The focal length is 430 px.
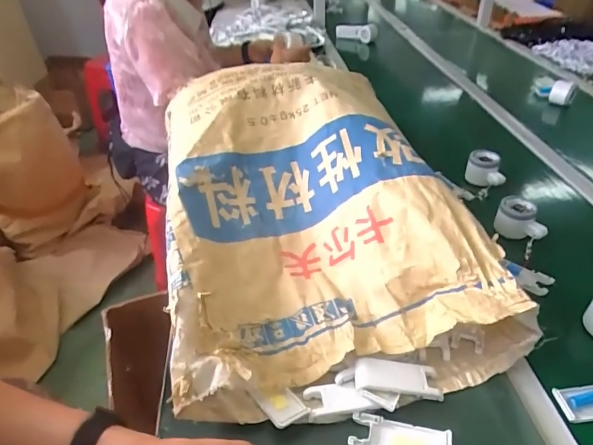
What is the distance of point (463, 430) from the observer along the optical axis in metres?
0.444

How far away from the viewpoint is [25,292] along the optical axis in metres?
1.784

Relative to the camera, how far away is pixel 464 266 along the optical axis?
483 millimetres

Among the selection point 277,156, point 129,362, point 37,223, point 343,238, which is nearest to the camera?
point 343,238

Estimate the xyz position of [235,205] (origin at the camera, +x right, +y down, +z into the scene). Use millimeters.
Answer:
(-93, -26, 661)

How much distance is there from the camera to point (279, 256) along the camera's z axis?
0.626m

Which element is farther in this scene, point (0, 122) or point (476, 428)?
point (0, 122)

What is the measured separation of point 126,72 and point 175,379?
94.8 cm

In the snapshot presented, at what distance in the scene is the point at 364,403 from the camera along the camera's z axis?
449mm

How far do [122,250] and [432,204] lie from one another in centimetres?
192.0

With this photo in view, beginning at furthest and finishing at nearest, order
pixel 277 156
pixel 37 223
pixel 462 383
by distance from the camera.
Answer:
pixel 37 223
pixel 277 156
pixel 462 383

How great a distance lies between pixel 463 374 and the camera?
490mm

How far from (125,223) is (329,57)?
1303 millimetres

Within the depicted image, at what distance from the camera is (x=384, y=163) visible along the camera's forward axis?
1.971 ft

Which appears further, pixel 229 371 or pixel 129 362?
pixel 129 362

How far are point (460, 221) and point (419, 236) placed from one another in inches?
2.09

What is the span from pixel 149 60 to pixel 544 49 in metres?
1.449

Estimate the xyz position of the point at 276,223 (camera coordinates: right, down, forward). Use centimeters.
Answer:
(-3.0, 0.1, 65.9)

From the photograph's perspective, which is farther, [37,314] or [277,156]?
[37,314]

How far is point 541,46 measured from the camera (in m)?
1.655

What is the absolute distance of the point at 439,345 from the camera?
52.4 centimetres

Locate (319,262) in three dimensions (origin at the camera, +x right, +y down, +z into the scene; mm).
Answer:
(34, 58, 614)

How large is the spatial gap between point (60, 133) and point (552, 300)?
2135 millimetres
